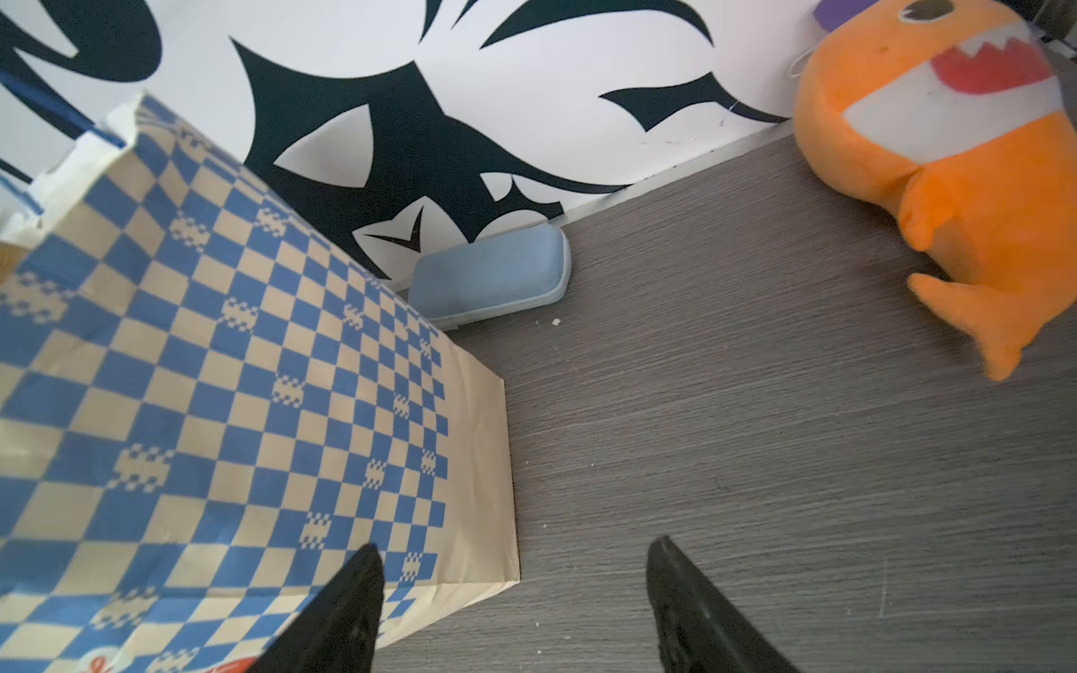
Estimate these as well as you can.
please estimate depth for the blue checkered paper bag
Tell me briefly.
In this image, the depth of the blue checkered paper bag is roughly 13.5 centimetres.
